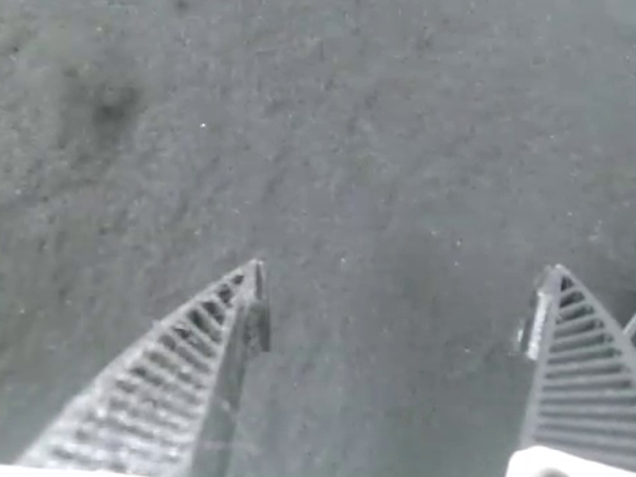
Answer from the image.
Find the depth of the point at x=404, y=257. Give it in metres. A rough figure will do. about 0.18 m
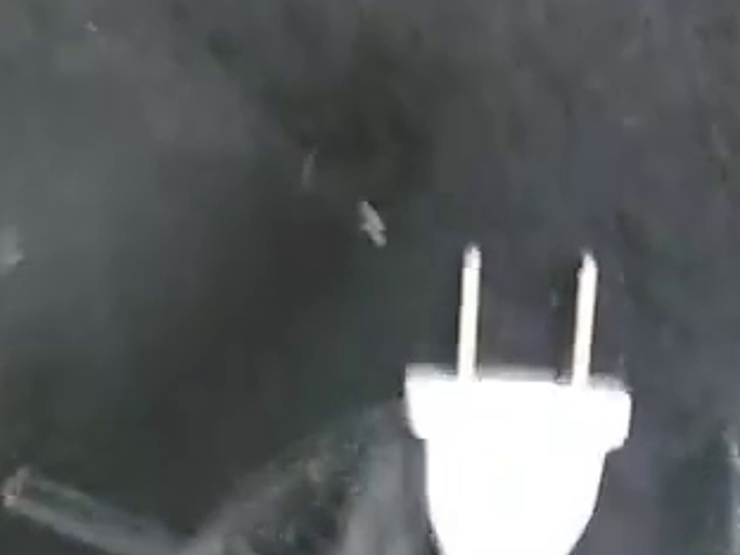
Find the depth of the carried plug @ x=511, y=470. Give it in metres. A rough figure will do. about 0.12 m
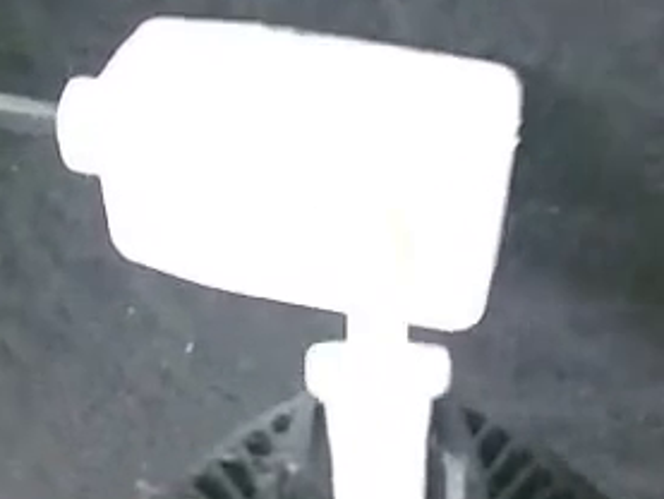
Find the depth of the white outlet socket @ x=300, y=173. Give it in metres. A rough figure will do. about 0.13 m
